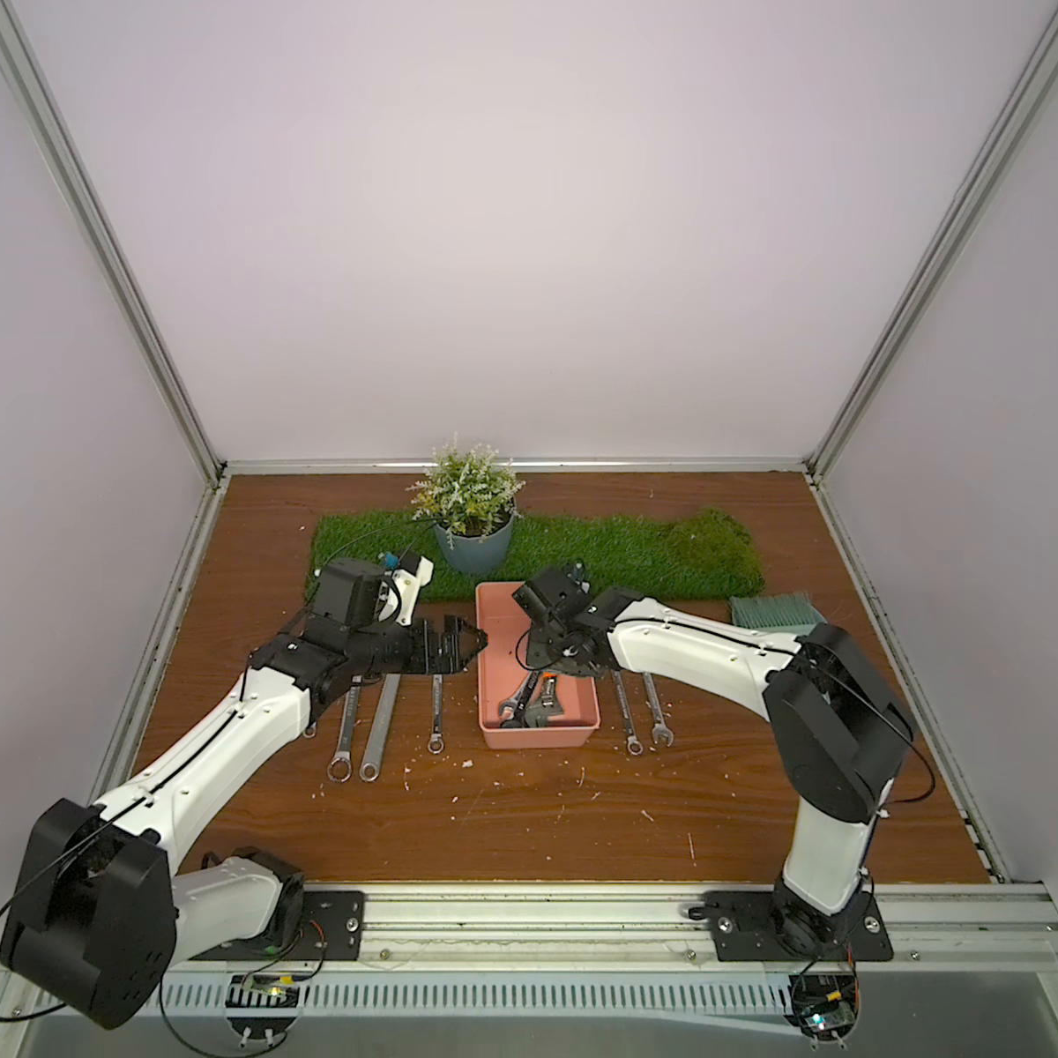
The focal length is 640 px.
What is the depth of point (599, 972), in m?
0.725
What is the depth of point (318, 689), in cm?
59.3
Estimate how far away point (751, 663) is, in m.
0.524
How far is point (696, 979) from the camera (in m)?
0.721
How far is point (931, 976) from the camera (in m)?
0.718
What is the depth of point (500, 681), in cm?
93.8
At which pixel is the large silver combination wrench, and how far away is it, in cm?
(370, 769), 86.5 cm
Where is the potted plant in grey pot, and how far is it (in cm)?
(469, 492), 94.9 cm
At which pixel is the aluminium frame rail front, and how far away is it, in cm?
(523, 932), 75.5 cm
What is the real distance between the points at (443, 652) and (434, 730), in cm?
23.3
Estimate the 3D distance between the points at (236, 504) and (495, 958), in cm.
85.8
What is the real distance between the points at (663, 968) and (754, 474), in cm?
86.3
